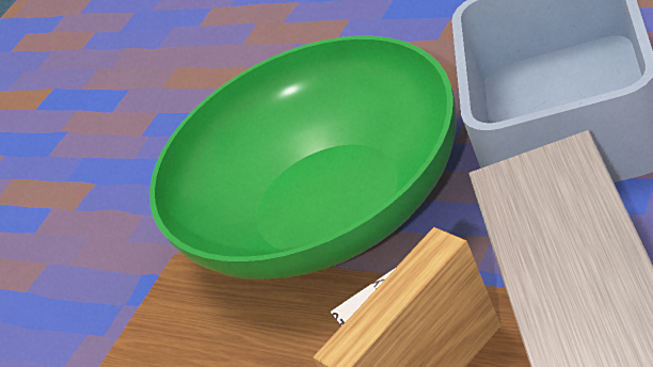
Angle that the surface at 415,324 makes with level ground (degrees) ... 90 degrees
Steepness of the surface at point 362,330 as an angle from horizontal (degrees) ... 0 degrees
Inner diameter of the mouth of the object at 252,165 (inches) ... 9 in
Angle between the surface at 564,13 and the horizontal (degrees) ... 90 degrees
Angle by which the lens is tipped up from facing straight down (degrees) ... 52 degrees
